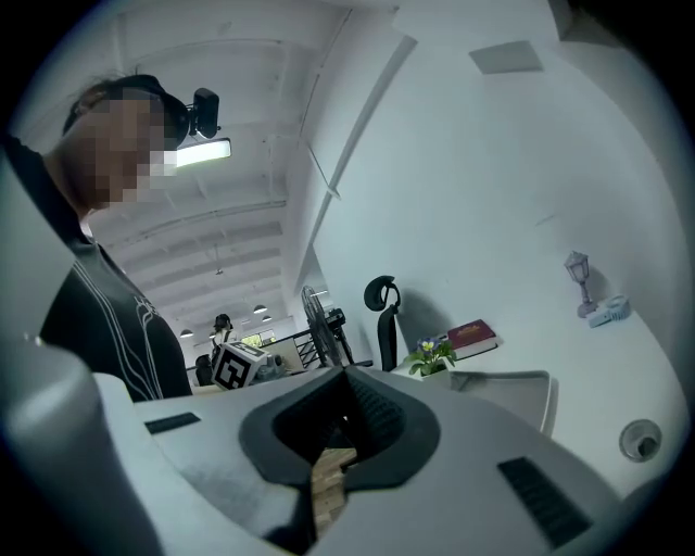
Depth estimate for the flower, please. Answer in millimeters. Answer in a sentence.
The scene depth at the flower is 338mm.

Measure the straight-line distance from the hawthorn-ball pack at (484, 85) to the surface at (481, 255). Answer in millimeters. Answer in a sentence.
I don't see a hawthorn-ball pack.

